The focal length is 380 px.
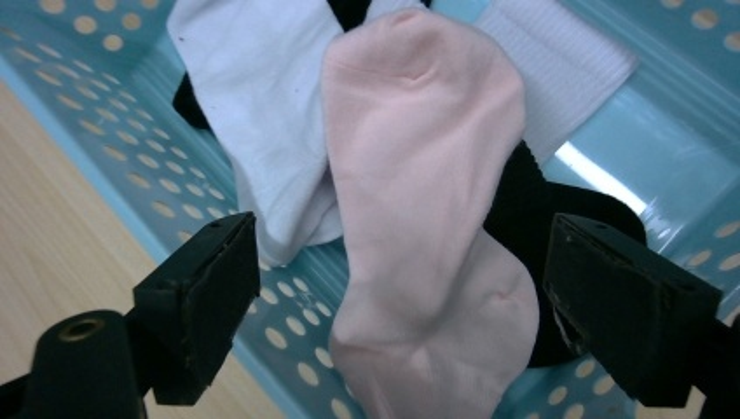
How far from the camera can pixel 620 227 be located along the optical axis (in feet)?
0.51

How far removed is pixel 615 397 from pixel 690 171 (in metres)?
0.11

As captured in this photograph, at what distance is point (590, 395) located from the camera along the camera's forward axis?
133mm

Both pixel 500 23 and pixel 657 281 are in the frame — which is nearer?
pixel 657 281

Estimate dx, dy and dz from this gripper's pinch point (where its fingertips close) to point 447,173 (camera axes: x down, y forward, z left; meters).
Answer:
(-0.020, 0.030, -0.021)

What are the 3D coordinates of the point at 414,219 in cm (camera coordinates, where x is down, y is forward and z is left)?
(0.4, 14.3, -1.7)

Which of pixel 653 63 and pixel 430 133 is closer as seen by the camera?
pixel 430 133

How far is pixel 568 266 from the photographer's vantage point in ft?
0.29

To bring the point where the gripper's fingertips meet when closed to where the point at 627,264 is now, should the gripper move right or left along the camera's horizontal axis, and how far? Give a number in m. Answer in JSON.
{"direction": "right", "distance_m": 0.040}

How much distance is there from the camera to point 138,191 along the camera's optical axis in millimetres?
129

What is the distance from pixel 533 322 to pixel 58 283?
254 millimetres

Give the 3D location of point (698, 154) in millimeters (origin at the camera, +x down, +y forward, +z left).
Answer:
(-24, 165, -144)

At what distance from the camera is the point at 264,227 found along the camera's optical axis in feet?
0.50

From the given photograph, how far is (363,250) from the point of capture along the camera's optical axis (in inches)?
5.79

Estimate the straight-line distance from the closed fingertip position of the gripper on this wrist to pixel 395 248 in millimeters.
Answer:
31

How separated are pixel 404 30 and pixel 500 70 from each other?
38 millimetres

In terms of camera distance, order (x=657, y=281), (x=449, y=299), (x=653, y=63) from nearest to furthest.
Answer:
(x=657, y=281), (x=449, y=299), (x=653, y=63)

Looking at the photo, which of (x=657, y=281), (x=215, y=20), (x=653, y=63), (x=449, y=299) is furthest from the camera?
(x=215, y=20)

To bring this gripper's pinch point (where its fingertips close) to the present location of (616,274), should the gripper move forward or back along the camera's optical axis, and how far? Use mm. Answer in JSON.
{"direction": "back", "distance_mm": 40}

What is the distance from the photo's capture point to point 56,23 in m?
0.17

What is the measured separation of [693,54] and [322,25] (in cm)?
16.1

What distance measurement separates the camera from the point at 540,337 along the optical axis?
159 millimetres

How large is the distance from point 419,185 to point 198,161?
0.391ft

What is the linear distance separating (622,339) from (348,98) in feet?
0.38

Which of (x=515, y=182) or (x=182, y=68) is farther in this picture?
(x=182, y=68)

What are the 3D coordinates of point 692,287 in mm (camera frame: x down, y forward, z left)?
(13, 61, -53)

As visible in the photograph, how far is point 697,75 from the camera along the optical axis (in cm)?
16.4
